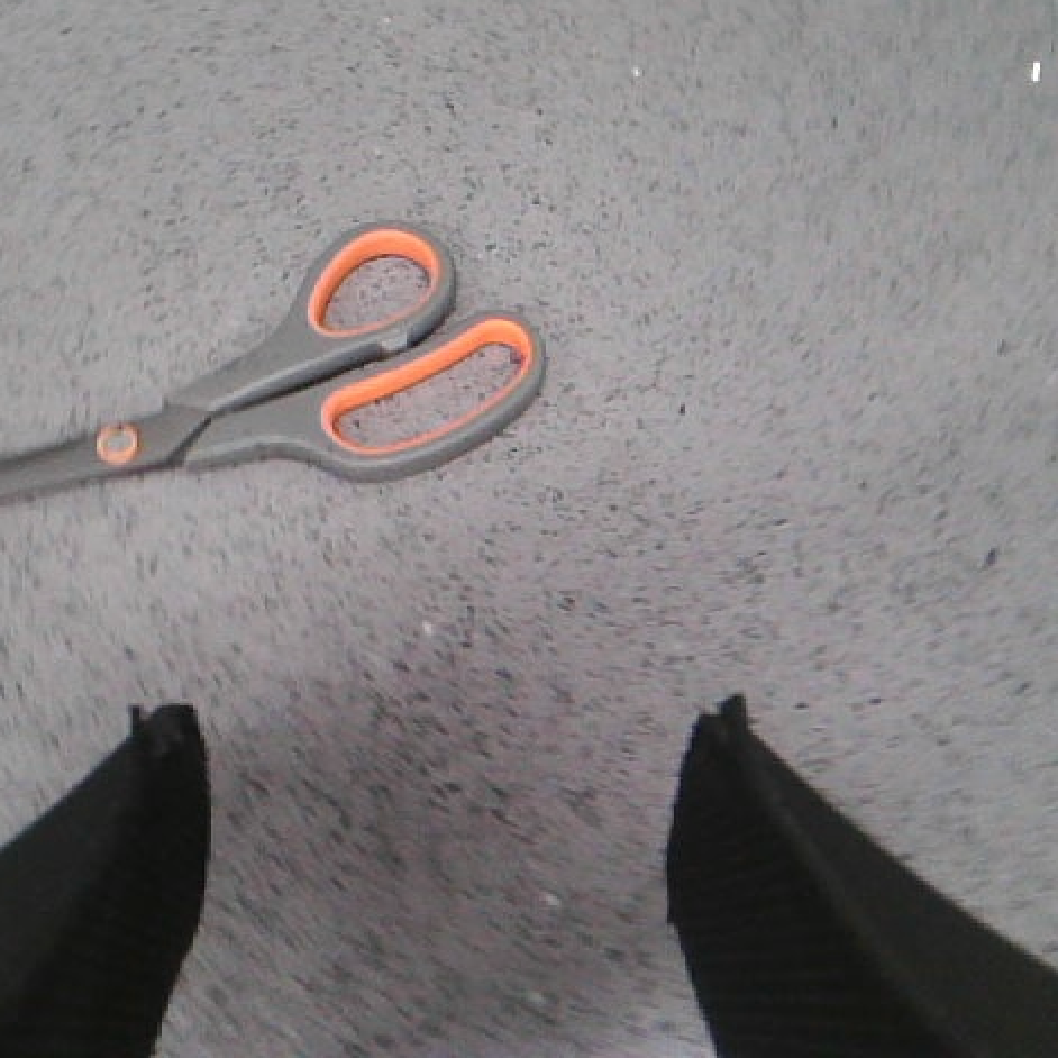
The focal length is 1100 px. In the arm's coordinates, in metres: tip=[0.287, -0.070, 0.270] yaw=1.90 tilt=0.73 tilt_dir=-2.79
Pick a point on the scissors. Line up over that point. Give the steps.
Scissors: pixel (277, 405)
Going straight down, the gripper lands at: (436, 854)
Error right in the picture ~ -0.048 m
Error up in the picture ~ 0.118 m
Picture right, in the arm's axes = (cos(yaw), sin(yaw)) = (cos(1.90), sin(1.90)) = (-0.323, 0.946)
Picture up, in the arm's axes = (-sin(yaw), cos(yaw)) = (-0.946, -0.323)
Move = error right * picture right + error up * picture up = -0.048 * (-0.323, 0.946) + 0.118 * (-0.946, -0.323) = (-0.096, -0.084) m
New position = tip + move = (0.287, -0.070) + (-0.096, -0.084) = (0.191, -0.154) m
Distance to move = sqrt((-0.096)**2 + (-0.084)**2) = 0.128 m
Lined up before the move (within 0.02 m)? 0.128 >= 0.02, so no
